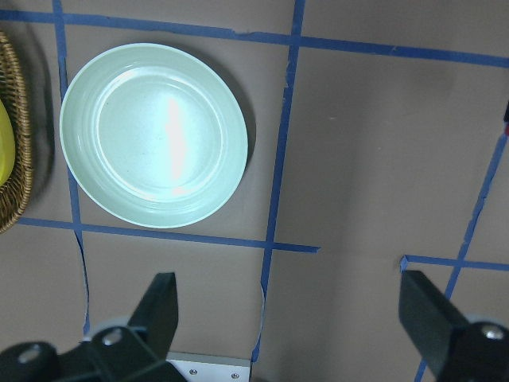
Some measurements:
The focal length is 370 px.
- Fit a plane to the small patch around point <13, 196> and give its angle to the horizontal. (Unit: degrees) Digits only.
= 38
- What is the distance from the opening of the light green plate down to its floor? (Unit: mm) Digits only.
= 18
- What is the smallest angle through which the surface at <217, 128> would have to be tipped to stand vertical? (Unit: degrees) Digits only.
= 76
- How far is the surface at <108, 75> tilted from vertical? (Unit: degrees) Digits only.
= 64
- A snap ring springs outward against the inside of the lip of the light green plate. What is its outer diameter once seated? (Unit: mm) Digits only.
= 185
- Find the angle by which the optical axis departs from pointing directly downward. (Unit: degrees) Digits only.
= 23
